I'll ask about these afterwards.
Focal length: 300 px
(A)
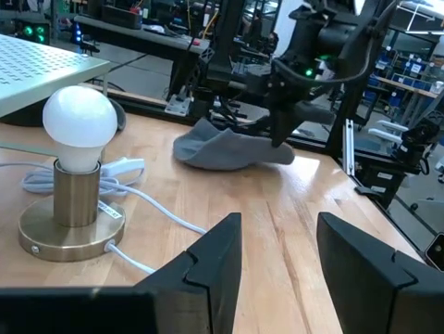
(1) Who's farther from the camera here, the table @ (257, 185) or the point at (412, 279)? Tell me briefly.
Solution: The table @ (257, 185) is the farther one.
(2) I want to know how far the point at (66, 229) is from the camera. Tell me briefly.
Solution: Estimated at 30.4cm.
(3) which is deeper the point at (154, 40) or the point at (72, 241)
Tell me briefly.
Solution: That would be the point at (154, 40).
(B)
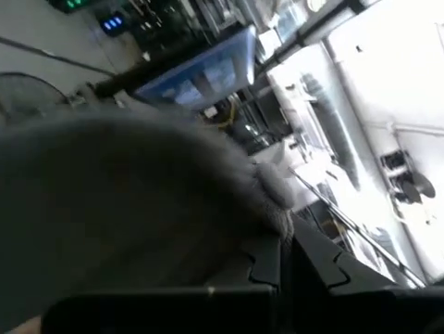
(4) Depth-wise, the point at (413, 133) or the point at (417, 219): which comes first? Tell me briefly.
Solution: It looks like the point at (413, 133) is nearer.
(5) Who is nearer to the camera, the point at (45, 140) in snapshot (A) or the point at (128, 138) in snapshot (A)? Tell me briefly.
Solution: the point at (45, 140) in snapshot (A)
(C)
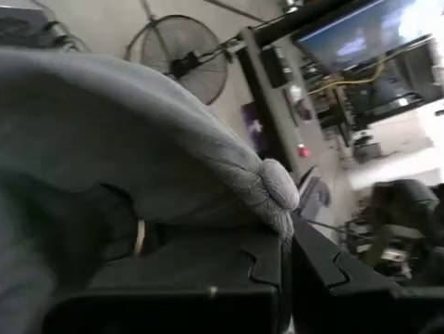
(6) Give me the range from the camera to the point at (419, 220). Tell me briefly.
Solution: About 31.5cm from the camera.
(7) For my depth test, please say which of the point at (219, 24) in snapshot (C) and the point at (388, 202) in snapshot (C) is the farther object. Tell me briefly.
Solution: The point at (219, 24) in snapshot (C) is further.
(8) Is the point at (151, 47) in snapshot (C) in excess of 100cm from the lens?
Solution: yes
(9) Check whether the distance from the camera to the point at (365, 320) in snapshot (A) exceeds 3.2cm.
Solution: yes
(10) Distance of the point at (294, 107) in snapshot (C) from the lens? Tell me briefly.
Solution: 102.9cm, roughly.
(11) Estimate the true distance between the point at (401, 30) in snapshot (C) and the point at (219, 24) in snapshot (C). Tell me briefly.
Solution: About 292.2cm apart.
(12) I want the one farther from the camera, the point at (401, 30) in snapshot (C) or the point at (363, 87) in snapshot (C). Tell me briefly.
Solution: The point at (363, 87) in snapshot (C) is the farther one.
